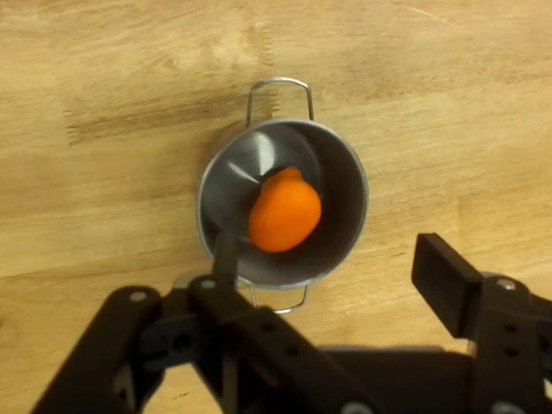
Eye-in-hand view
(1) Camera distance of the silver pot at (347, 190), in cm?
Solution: 26.1 cm
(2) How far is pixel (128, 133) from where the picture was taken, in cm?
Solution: 26.5 cm
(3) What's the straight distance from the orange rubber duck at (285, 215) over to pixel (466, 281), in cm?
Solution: 13.7 cm
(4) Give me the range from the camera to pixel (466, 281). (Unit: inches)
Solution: 5.2 in
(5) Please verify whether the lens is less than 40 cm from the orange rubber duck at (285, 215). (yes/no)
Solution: yes
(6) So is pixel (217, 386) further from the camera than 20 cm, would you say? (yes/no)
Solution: no
